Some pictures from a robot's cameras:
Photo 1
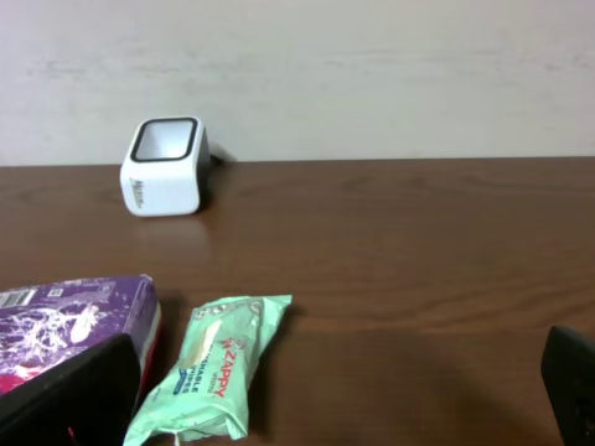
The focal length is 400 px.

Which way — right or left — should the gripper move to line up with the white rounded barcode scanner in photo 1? left
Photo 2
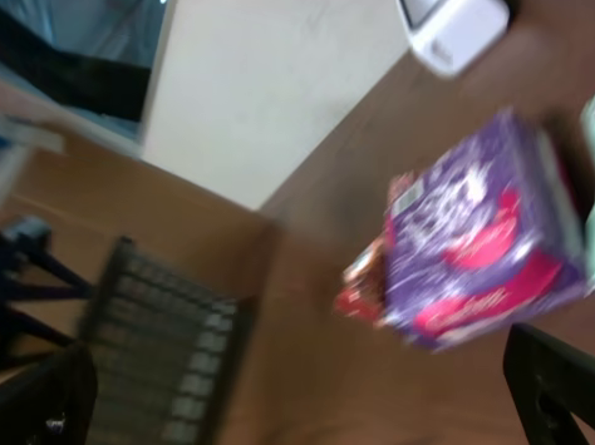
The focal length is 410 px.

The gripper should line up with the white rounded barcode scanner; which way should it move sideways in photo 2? right
